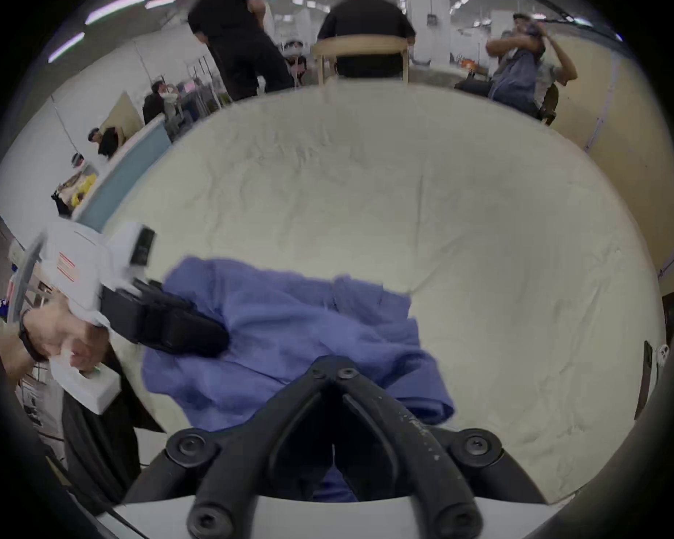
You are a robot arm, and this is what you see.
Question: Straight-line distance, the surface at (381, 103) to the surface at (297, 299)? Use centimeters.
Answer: 58.1 cm

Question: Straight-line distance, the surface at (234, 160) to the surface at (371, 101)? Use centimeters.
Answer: 40.9 cm

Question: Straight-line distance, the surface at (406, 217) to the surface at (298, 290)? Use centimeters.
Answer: 15.1 cm

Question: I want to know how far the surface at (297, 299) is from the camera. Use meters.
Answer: 0.156 m

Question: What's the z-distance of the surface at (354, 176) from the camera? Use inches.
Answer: 10.9 in

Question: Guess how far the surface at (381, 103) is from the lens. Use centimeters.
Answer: 44.2 cm

